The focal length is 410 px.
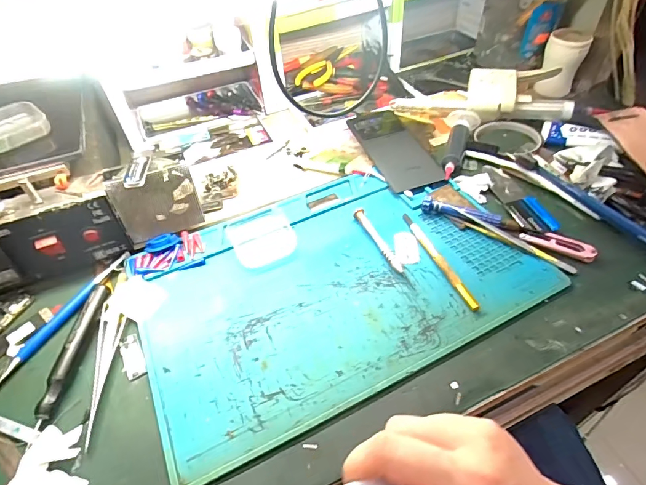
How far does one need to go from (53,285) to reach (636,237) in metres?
0.59

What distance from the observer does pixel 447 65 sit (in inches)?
27.26

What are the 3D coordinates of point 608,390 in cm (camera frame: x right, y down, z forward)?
(44.6, 23.1, 63.4)

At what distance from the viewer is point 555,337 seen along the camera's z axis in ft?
1.13

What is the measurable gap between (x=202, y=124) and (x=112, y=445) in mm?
437

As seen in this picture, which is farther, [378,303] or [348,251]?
[348,251]

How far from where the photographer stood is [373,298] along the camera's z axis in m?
0.38

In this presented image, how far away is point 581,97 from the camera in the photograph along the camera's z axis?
0.61m

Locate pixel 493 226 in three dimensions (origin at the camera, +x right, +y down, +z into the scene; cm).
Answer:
(17.6, -1.6, 41.9)

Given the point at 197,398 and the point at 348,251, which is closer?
the point at 197,398

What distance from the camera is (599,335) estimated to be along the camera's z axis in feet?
1.12

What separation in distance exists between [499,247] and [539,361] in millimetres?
125

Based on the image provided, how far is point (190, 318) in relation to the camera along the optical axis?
38.0 cm

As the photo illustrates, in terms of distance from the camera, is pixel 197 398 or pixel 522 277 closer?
pixel 197 398

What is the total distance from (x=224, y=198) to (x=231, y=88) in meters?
0.27

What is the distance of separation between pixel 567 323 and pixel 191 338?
0.33m

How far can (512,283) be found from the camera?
0.39m

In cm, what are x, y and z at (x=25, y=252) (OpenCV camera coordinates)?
(-28.0, 1.0, 38.3)

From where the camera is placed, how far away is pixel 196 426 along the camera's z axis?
0.31 m

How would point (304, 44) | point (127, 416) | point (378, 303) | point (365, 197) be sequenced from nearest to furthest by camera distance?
point (127, 416) < point (378, 303) < point (365, 197) < point (304, 44)

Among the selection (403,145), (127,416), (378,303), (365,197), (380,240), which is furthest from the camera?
(403,145)

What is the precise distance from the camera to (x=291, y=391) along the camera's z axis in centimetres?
32.9

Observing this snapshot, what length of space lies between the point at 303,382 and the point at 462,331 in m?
0.15
